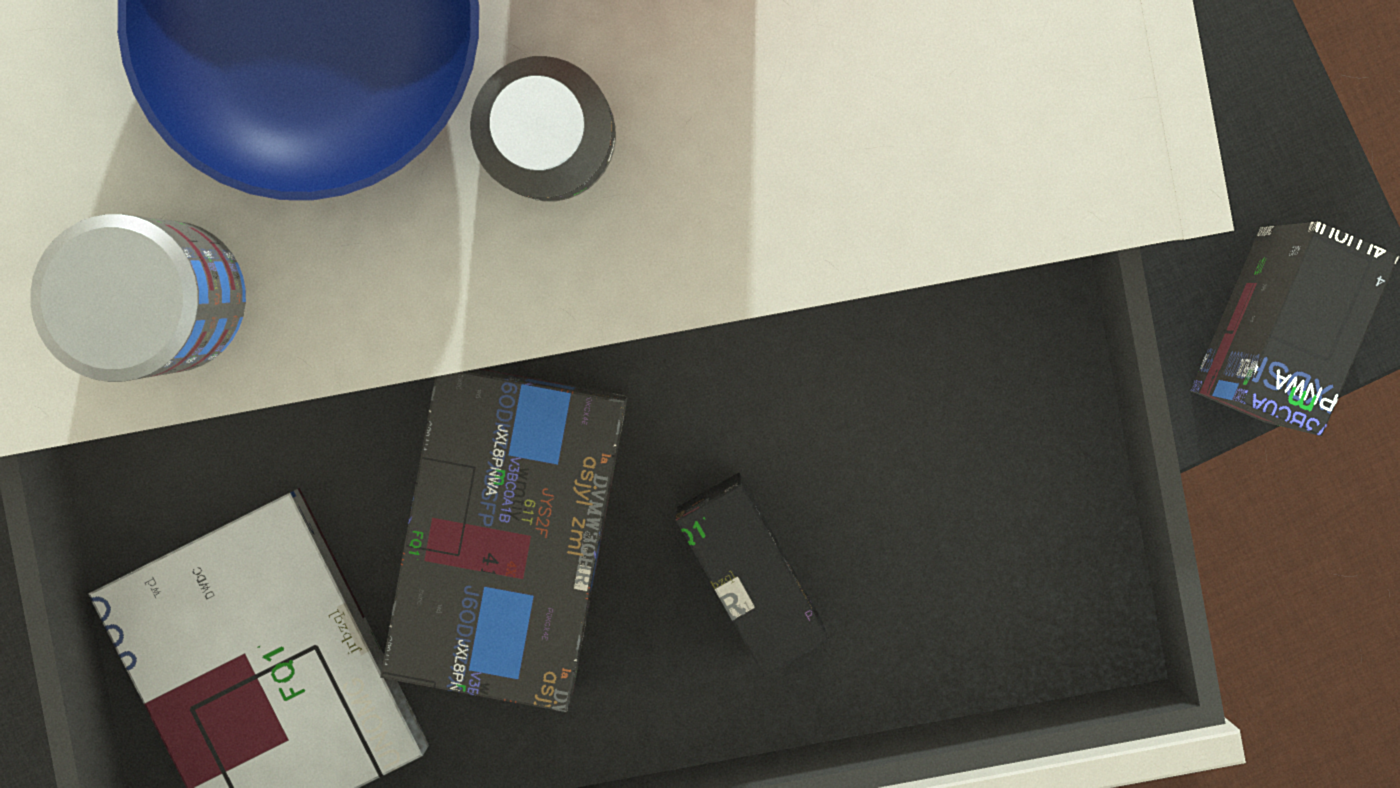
Between point (632,366) and the can seen at (136,297), the lens is nearest to the can seen at (136,297).
In this image, the depth of the box seen at (260,659) is roughly 1.43 meters.
Seen from the camera, point (1334,417) lies at a depth of 2.60 meters.
The depth of point (1138,233) is 1.32 meters.
Measured point to point, the box seen at (260,659) and the can seen at (136,297) are 0.27 meters apart.
Seen from the camera, point (1053,632) lies at a depth of 1.46 meters.
Between point (443,41) and point (1270,251), the object deeper in the scene is point (1270,251).
The estimated depth of point (501,101) from the camera is 1.22 meters.
